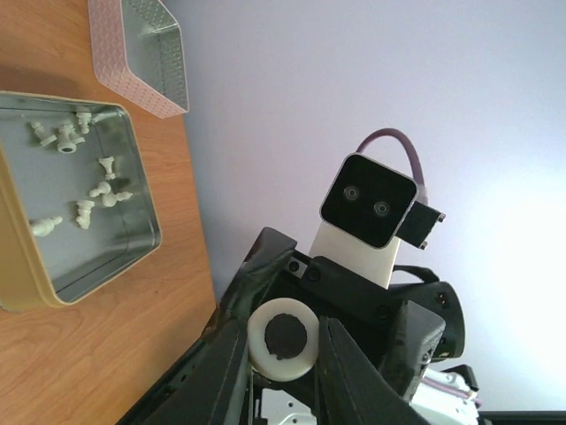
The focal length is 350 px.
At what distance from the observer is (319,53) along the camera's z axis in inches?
27.81

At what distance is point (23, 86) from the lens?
1.134ft

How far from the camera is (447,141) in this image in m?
0.68

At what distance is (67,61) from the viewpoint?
40.9 centimetres

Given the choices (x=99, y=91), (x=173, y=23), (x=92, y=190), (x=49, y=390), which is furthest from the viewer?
(x=173, y=23)

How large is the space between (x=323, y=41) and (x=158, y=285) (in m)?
0.56

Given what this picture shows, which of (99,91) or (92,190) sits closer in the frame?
(92,190)

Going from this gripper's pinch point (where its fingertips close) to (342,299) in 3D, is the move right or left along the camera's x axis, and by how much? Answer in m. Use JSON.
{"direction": "right", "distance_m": 0.030}

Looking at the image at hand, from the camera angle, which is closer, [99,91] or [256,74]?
[99,91]

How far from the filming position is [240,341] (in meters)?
0.08

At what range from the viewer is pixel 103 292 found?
1.341 feet

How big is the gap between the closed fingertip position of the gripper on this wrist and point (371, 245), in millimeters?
108

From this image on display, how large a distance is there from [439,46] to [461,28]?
49 millimetres

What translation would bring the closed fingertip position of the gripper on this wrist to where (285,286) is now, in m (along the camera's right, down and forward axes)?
(0.001, 0.004, 0.091)

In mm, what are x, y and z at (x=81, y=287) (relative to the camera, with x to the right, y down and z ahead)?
(-195, 72, 337)

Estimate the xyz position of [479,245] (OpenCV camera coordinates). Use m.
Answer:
(0.401, 0.064, 0.689)

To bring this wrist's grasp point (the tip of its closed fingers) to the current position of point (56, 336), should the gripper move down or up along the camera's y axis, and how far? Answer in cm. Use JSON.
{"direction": "down", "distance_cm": 8.7}

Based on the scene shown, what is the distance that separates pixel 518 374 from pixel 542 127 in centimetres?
49.6

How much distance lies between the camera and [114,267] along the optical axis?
1.270 ft

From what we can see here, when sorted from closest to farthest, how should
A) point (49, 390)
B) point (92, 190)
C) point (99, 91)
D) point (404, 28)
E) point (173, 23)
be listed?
point (49, 390), point (92, 190), point (99, 91), point (173, 23), point (404, 28)

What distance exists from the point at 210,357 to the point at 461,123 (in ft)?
2.42

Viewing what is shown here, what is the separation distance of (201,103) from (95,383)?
57.2 cm

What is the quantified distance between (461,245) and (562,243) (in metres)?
0.18

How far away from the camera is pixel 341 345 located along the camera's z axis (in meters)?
0.07

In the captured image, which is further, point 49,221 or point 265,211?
point 265,211

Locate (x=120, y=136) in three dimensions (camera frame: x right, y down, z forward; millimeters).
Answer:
(-199, -96, 430)

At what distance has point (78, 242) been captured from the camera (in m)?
0.38
